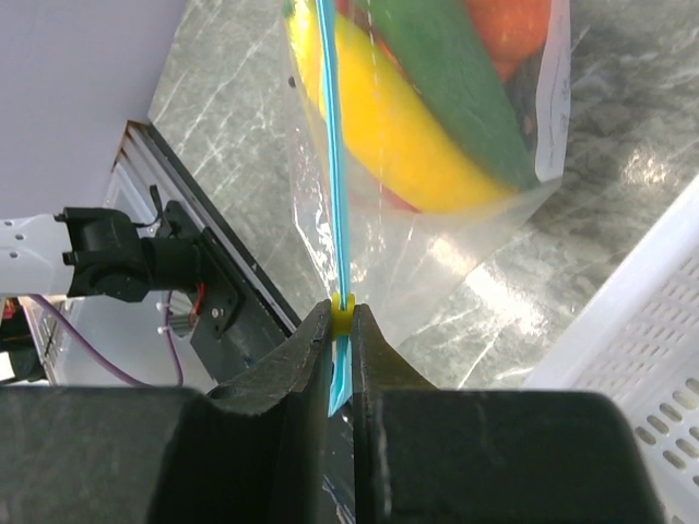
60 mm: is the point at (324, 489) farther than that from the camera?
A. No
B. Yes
B.
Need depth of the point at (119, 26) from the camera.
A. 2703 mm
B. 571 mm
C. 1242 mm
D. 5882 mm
B.
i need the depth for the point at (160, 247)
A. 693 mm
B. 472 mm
B.
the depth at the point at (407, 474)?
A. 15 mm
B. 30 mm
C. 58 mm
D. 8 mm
B.
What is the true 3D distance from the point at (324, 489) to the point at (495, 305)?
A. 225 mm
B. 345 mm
A.
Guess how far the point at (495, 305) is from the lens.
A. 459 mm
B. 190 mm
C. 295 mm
C.
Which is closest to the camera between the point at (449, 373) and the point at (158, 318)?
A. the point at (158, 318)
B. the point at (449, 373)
B.
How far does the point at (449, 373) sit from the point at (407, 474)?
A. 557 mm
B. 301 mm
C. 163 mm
B.
